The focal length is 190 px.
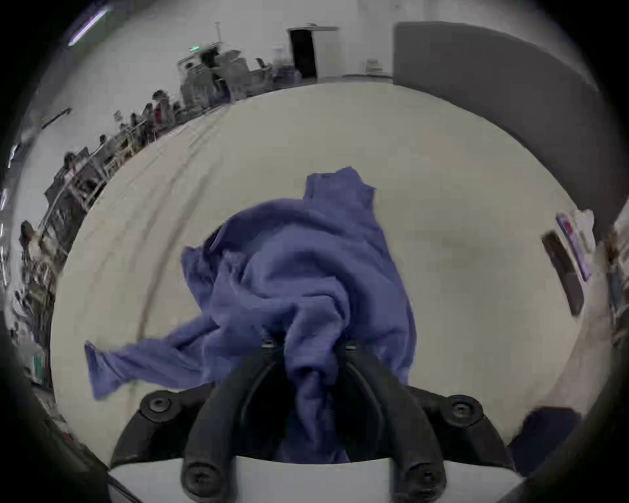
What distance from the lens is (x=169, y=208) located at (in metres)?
0.289

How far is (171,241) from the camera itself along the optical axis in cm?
23.3

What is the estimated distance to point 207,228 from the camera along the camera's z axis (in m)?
0.232

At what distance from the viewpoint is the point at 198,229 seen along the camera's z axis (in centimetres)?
23.3

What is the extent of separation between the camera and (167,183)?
14.21 inches

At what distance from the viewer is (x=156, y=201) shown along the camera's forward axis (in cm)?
32.6

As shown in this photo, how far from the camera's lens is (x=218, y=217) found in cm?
23.9

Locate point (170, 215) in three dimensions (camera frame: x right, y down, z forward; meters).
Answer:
(-0.263, -0.067, 0.272)

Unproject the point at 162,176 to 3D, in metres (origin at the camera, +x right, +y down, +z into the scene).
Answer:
(-0.457, -0.228, 0.405)

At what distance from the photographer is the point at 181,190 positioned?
315mm

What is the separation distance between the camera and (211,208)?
0.832 feet
